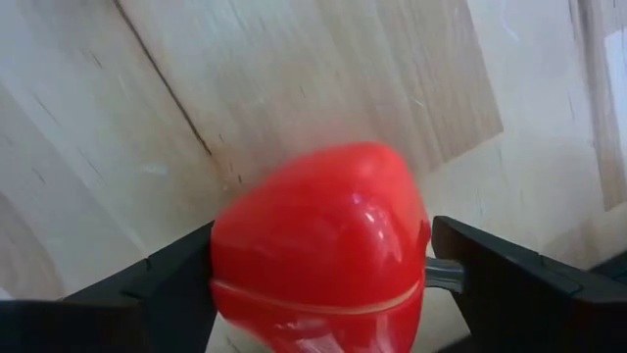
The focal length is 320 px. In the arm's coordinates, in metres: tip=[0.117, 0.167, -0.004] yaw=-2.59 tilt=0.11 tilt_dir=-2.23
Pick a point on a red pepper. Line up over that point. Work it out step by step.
Red pepper: at (318, 245)
Going straight down, the gripper lands at: (343, 229)
Error right in the picture ≈ -0.012 m
Error up in the picture ≈ 0.015 m, after correcting for the viewing angle (in raw pixels, the point is below the landing spot)
Picture right, in the arm's axes = (cos(yaw), sin(yaw)) = (cos(-2.59), sin(-2.59)) = (-0.852, -0.524)
Picture up, in the arm's axes = (-sin(yaw), cos(yaw)) = (0.524, -0.852)
Move = error right × picture right + error up × picture up = -0.012 × (-0.852, -0.524) + 0.015 × (0.524, -0.852) = (0.018, -0.006) m
New position = tip + move = (0.117, 0.167) + (0.018, -0.006) = (0.135, 0.161) m
Length of the move = √(0.018² + (-0.006)²) = 0.019 m
Lined up to begin with (within 0.02 m)? 0.019 < 0.02, so yes
